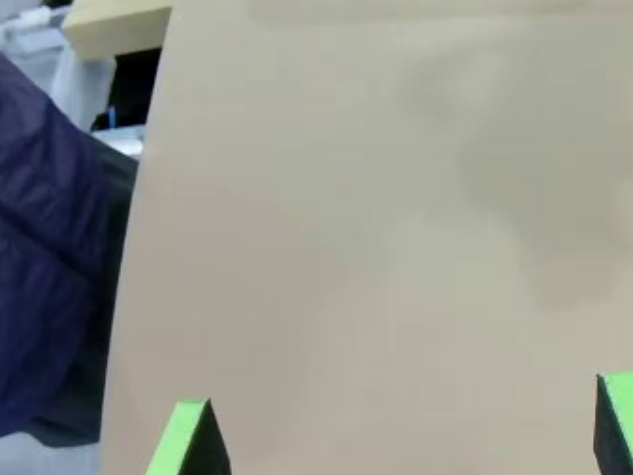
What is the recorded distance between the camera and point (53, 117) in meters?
0.62

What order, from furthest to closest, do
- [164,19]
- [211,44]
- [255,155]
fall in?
1. [164,19]
2. [211,44]
3. [255,155]

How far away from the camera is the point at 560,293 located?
47.4cm

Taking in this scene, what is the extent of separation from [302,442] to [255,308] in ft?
0.35

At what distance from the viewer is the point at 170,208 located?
1.866 feet

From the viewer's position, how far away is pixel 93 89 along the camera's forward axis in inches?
68.51

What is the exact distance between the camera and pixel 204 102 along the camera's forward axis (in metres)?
0.60

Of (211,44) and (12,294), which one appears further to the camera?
(211,44)

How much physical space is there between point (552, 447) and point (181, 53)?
475mm

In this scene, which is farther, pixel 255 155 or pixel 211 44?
pixel 211 44

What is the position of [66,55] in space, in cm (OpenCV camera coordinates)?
(-67.6, -47.4, 171.1)

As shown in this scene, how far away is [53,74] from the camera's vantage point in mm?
1882

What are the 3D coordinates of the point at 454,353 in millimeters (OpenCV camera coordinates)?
(97, 83, 474)

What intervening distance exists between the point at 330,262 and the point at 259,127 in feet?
0.47

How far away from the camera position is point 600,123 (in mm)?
518

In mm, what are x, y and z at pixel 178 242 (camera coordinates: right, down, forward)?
(-114, 4, 555)

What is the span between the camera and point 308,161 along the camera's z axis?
1.832 ft

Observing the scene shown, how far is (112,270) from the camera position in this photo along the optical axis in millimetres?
694

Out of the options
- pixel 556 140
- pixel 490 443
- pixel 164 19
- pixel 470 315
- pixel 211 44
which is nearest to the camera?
pixel 490 443

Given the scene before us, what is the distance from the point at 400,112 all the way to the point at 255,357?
0.23 metres

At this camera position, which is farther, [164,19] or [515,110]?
[164,19]

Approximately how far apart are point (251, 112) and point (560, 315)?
1.014 feet

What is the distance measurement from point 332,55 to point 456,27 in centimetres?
11.4
